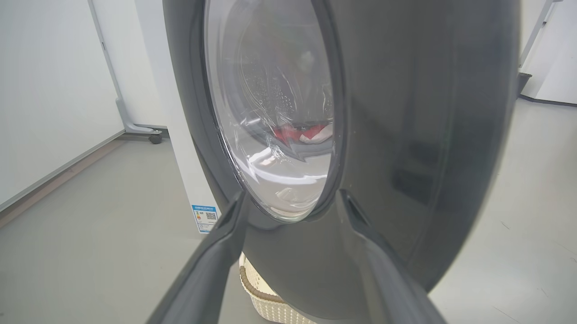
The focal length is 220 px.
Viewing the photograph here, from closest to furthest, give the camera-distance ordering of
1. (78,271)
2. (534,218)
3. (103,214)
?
(78,271) < (103,214) < (534,218)

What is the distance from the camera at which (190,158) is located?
504 millimetres

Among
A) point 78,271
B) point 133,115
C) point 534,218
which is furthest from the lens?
point 133,115

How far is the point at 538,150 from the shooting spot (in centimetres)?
131.1

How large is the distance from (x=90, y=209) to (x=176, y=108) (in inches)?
18.27

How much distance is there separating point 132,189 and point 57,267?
28.4cm

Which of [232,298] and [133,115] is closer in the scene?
[232,298]

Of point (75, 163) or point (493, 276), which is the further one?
point (75, 163)

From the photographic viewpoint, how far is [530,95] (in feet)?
8.354

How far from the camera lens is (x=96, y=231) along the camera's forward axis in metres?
0.559

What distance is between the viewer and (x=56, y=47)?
67.6 centimetres

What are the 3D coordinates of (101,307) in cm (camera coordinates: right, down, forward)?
(-38.4, 27.6, 42.2)

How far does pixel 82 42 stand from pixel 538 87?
4.100 m

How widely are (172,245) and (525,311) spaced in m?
0.886

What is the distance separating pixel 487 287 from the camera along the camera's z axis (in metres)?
0.544

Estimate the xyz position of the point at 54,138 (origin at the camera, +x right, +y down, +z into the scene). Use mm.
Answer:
(-824, -116, 725)

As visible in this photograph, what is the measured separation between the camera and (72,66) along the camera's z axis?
0.741 m

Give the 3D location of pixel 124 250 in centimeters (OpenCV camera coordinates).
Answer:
(-41.0, 19.6, 52.9)

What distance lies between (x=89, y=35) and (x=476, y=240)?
152.1cm

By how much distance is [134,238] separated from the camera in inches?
22.07

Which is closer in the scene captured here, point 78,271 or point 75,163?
point 78,271

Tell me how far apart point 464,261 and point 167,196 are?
0.900m

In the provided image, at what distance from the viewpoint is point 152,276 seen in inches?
19.27
